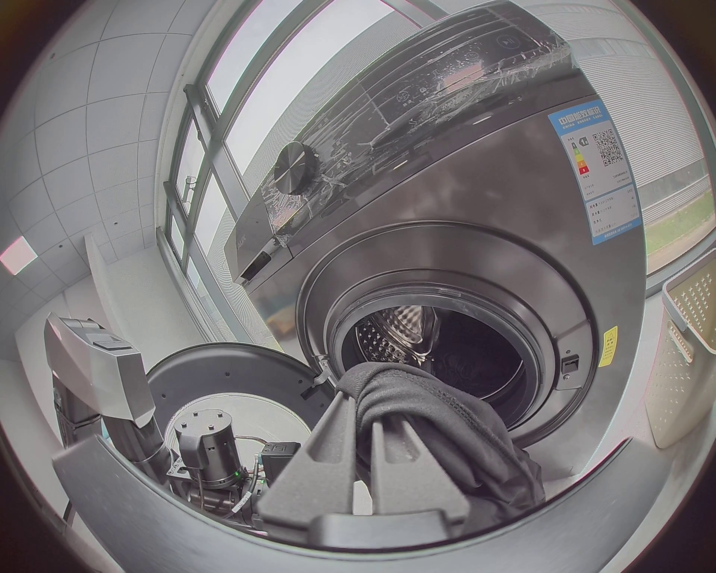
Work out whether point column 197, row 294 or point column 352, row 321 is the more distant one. point column 197, row 294
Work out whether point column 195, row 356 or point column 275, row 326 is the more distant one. point column 275, row 326
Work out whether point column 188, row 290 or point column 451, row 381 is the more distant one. point column 188, row 290
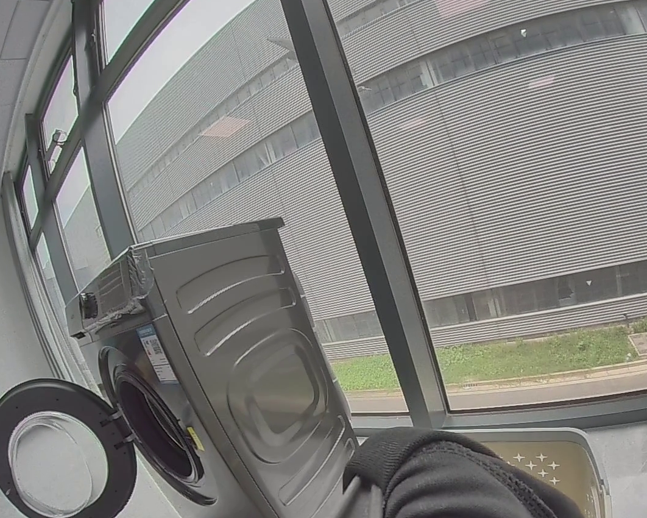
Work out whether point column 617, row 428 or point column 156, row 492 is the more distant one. point column 156, row 492
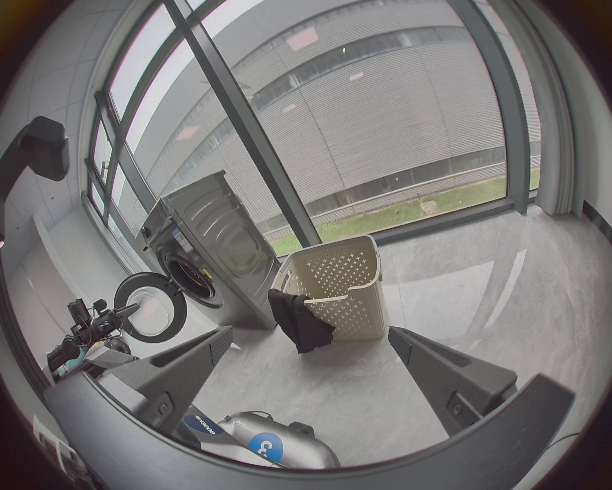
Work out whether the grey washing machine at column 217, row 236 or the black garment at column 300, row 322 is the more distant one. grey washing machine
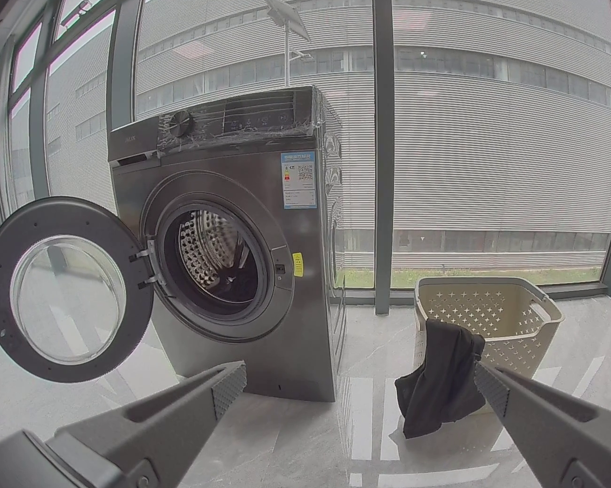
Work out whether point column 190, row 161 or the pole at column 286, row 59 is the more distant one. pole at column 286, row 59
